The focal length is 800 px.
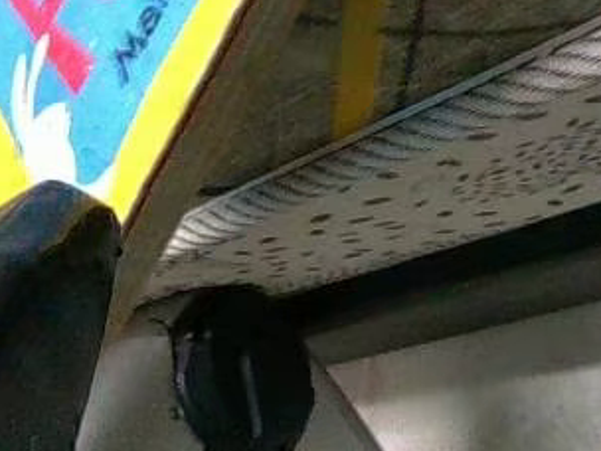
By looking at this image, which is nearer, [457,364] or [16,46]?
[16,46]

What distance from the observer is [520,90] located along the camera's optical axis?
15.3cm

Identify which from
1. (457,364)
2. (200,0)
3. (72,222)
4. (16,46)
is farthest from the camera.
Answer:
(457,364)

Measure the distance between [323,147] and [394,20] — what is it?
0.136 ft

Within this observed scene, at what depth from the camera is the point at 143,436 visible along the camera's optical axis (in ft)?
1.090

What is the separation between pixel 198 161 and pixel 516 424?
1.790ft

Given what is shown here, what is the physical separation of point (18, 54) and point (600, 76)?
0.125m

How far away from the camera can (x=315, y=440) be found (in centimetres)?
41.1

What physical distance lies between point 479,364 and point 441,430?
0.225 feet

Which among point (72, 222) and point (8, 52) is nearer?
point (72, 222)

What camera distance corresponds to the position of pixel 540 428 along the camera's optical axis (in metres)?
0.613

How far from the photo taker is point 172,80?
0.445ft

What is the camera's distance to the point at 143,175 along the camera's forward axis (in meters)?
0.139

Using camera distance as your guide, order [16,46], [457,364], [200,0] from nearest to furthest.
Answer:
[200,0]
[16,46]
[457,364]

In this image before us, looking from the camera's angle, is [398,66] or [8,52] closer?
[398,66]

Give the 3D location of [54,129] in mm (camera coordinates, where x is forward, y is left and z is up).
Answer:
(165, 51, 20)

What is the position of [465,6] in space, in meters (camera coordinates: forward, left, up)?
(0.141, -0.030, 0.039)

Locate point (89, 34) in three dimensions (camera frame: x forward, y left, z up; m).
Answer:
(0.158, 0.042, 0.038)

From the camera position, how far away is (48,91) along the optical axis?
6.65 inches

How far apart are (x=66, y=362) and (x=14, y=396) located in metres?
0.012

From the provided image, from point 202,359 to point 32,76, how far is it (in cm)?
18.5

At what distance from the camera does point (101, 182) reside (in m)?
0.148

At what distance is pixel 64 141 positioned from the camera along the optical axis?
0.162m
